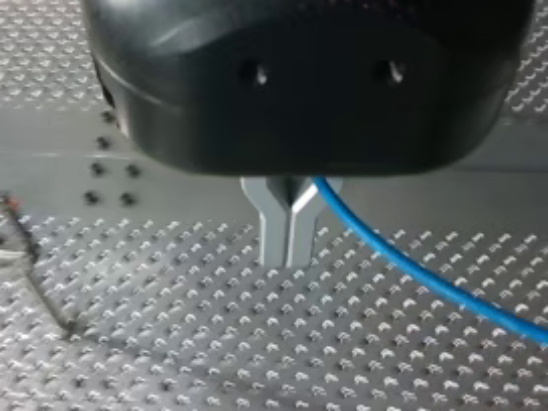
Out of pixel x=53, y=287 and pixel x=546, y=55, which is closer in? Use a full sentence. Of pixel x=53, y=287 and pixel x=546, y=55, the camera is closer to pixel x=53, y=287.
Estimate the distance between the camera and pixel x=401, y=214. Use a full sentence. In this image, the depth of pixel x=401, y=214 is roughly 19.6 in.
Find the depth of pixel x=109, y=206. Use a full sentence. The estimated depth of pixel x=109, y=206 from the camera is 19.5 in.
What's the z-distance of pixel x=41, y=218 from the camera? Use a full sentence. The camera is separated from pixel x=41, y=218 by 19.1 in.
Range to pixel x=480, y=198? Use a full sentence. The picture puts pixel x=480, y=198 at a depth of 20.0 in.
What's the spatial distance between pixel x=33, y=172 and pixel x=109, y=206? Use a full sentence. The Euclidean distance from pixel x=33, y=172 to pixel x=109, y=206 measures 3.1 in.
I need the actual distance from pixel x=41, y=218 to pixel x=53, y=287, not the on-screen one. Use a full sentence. The distance separating pixel x=41, y=218 and pixel x=53, y=287 is roughly 2.6 in.
